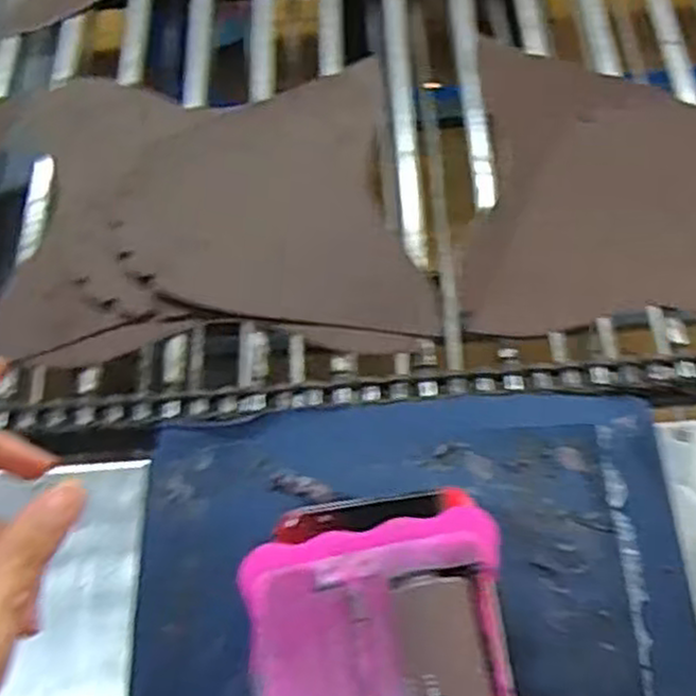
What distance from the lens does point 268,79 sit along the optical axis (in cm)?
68.0

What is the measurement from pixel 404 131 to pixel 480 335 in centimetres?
19.8

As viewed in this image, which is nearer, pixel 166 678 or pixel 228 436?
pixel 166 678

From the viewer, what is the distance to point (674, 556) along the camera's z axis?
0.444m

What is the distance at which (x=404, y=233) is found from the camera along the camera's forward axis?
1.922ft

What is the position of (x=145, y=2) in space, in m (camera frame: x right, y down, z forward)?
(-0.179, -0.308, 0.716)

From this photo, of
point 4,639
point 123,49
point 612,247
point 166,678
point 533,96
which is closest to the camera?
point 4,639

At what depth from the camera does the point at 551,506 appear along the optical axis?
0.459 metres

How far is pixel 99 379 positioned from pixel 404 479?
0.741 ft

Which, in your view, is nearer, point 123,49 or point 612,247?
point 612,247

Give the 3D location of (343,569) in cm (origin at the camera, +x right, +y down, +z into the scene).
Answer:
(-0.1, 9.2, 33.3)

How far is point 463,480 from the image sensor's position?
46.9 cm

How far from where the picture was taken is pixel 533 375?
52.4cm

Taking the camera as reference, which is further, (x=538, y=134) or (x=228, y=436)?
(x=538, y=134)

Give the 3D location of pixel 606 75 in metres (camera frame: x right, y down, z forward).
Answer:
(0.212, -0.223, 0.635)

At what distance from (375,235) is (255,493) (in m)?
0.227

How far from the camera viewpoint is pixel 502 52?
0.646m

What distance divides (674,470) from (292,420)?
0.237 m

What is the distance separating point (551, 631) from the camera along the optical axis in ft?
1.409

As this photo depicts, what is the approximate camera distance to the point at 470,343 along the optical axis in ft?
1.738

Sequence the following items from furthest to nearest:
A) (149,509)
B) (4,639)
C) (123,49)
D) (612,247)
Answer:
(123,49) > (612,247) > (149,509) > (4,639)

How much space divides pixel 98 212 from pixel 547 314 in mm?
339

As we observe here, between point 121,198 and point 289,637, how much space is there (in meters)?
0.397
